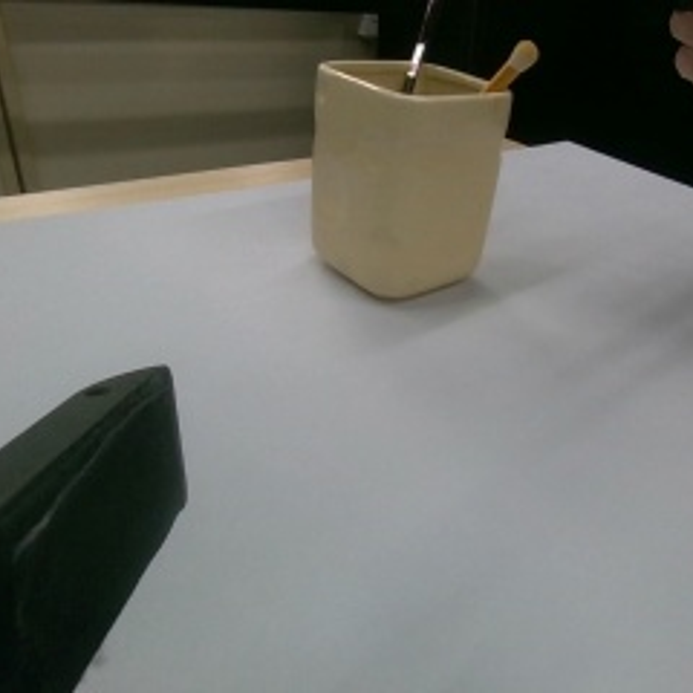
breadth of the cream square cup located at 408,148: 10 cm.
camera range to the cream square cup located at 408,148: 29 cm.
